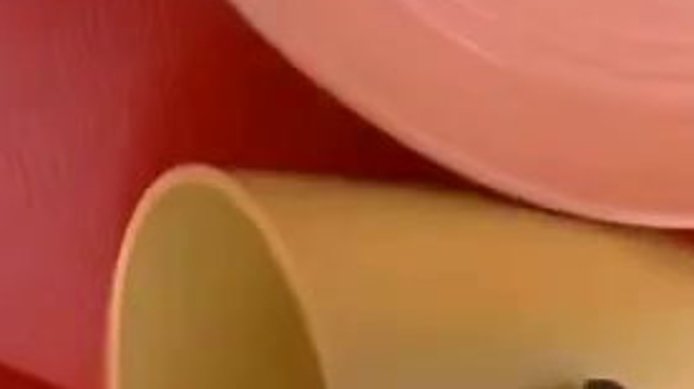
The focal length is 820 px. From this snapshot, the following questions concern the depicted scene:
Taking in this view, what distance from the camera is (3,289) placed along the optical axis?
15.0 cm

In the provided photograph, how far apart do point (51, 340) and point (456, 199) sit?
0.280 feet

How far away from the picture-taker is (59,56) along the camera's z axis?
132mm

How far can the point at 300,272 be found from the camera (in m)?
0.091

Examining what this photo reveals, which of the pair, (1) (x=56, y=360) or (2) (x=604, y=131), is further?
(1) (x=56, y=360)

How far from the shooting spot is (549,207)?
0.404 feet

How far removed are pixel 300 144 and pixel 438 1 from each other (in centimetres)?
4.1

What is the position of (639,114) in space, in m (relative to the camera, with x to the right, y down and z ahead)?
(0.047, -0.013, 0.128)

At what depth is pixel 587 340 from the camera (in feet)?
0.363

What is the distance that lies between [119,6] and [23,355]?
0.071 meters

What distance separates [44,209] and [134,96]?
0.086 ft

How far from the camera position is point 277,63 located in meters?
0.141

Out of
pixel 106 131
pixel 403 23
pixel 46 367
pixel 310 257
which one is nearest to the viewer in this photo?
pixel 310 257

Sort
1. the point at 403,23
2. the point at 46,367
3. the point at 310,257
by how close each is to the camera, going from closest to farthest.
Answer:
the point at 310,257, the point at 403,23, the point at 46,367

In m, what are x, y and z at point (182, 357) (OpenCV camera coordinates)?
(-0.027, 0.027, 0.136)

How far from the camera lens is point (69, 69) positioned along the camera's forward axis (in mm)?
134

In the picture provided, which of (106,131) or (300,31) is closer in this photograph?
(300,31)

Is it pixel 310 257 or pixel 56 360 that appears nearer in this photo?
pixel 310 257

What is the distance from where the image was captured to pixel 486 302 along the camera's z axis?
10.3 cm

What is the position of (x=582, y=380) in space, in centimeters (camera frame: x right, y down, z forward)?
(3.2, 2.5, 10.7)

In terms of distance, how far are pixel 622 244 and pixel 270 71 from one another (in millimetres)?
66

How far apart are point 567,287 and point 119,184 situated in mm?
79

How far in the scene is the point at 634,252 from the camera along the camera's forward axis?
13.3 cm
